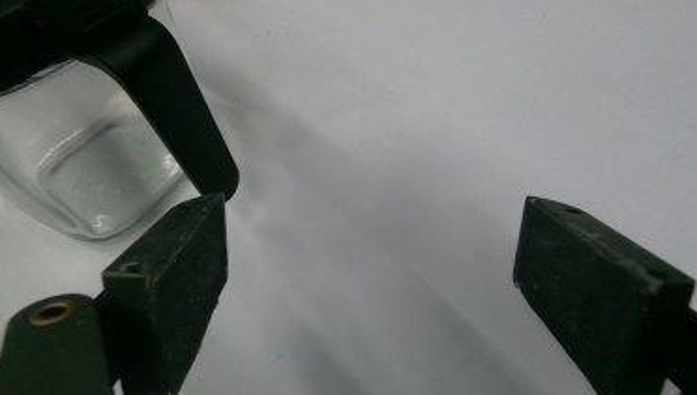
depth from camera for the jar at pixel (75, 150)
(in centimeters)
That's 17.9 centimeters.
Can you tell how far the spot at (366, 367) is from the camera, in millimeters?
Its depth is about 119 millimeters.
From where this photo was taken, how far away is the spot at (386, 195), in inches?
Around 6.1 inches.
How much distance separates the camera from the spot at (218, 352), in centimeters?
Around 12.3 centimeters.
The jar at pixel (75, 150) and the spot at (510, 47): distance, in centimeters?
My estimate is 21.6 centimeters.
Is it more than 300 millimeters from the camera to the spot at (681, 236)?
No
